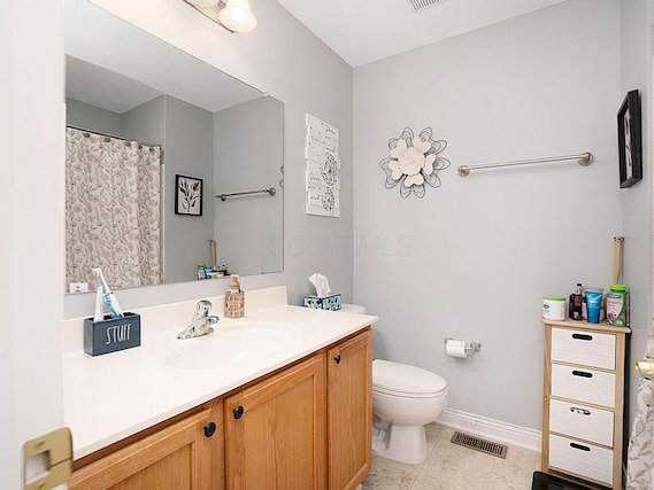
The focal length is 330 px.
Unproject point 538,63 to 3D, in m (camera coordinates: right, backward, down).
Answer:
(1.24, -1.89, -1.06)

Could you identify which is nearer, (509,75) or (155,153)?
(155,153)

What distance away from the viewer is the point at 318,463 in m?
1.24

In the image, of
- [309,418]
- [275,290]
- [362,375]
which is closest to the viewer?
[309,418]

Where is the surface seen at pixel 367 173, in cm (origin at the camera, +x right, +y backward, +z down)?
(31, -249, -54)

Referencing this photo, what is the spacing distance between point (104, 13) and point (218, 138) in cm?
56

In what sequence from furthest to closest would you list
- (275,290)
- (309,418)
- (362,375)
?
(275,290)
(362,375)
(309,418)

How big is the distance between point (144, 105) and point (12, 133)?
1104 mm

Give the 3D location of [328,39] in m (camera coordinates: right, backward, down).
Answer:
(0.01, -2.20, -1.37)

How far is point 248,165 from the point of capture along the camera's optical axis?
1721 millimetres

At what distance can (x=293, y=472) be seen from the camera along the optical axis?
112cm

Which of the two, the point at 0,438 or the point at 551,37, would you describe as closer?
the point at 0,438

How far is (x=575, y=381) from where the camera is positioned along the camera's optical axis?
5.29 feet

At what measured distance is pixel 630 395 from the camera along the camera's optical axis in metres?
1.52

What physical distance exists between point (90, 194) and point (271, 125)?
97 centimetres

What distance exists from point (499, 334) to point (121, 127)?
2196mm

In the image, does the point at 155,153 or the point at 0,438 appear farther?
the point at 155,153

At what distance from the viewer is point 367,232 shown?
8.20 ft

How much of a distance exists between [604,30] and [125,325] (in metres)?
2.63

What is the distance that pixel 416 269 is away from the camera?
7.52 ft

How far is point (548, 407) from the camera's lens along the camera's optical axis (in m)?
1.67

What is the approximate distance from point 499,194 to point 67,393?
216 centimetres

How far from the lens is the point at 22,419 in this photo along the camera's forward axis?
365mm
